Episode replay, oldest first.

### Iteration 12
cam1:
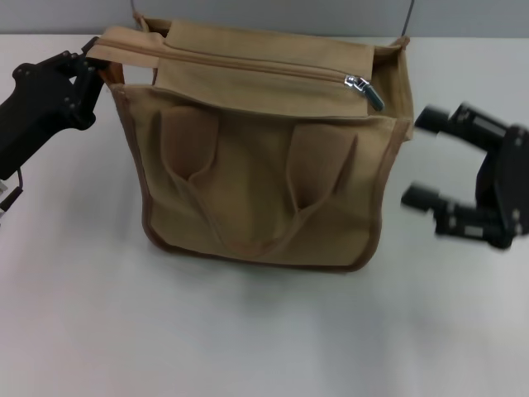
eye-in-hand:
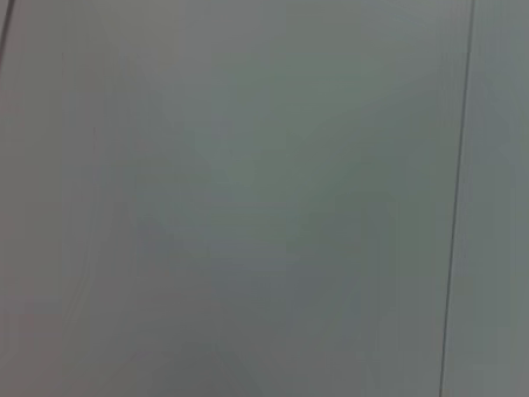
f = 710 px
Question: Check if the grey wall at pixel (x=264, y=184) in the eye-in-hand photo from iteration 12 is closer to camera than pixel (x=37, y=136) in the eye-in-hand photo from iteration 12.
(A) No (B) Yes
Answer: (A) No


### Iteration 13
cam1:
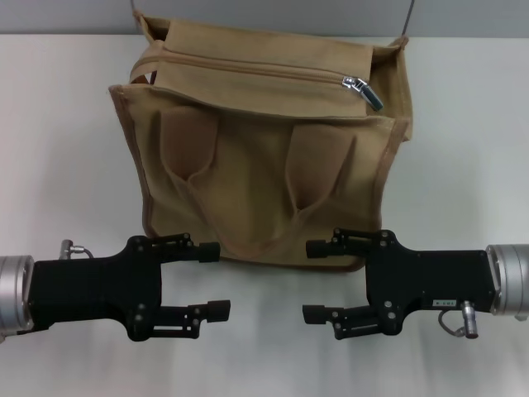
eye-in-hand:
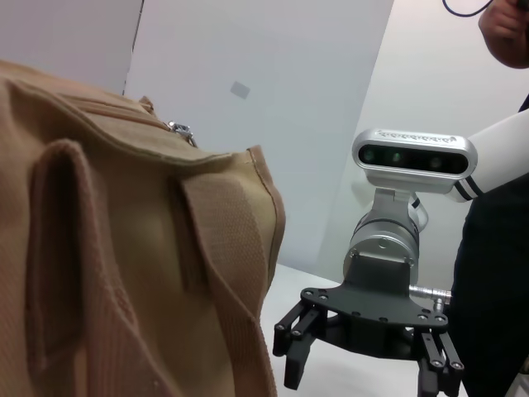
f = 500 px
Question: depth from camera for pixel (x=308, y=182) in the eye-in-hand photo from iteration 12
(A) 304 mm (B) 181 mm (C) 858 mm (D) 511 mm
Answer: (D) 511 mm

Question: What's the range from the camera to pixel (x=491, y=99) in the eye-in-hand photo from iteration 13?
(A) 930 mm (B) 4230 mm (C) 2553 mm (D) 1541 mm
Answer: (D) 1541 mm

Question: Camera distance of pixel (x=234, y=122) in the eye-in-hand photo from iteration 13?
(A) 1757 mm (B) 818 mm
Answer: (B) 818 mm

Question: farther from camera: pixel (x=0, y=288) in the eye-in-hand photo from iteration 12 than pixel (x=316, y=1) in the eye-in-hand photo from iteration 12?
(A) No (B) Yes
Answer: (A) No

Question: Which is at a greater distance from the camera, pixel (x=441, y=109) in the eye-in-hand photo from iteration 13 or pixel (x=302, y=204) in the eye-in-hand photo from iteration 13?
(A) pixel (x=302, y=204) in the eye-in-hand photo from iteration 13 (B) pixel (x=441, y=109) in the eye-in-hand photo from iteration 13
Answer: (B) pixel (x=441, y=109) in the eye-in-hand photo from iteration 13

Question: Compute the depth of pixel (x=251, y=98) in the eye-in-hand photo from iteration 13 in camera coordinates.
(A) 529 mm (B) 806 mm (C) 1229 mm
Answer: (B) 806 mm

